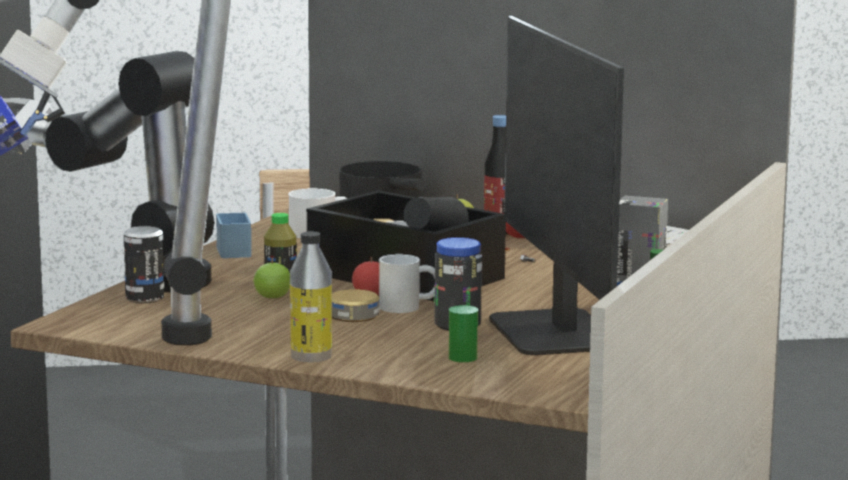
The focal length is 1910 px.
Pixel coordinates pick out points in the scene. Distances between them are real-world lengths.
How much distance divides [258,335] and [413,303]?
290 mm

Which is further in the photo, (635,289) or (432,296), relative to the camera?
(432,296)

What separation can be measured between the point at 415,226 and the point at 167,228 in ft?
1.418

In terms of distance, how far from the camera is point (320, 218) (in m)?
3.420

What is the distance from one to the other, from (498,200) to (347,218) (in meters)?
0.459

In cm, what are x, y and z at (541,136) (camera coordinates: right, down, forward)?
(19.1, -16.8, 310.2)

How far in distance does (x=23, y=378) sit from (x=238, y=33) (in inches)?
60.52

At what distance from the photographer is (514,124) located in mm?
3253

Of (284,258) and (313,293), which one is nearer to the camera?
(313,293)

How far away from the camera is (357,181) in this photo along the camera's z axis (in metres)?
3.828

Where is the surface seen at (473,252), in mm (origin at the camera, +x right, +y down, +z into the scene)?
(80, 20, 3087)

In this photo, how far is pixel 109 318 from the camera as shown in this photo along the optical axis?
317.4cm

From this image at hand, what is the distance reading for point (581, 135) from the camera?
114.06 inches

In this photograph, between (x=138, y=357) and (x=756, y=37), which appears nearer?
(x=138, y=357)

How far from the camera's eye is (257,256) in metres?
3.580

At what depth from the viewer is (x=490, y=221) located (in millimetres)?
3373

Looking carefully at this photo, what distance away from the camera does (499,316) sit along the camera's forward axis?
316.5cm
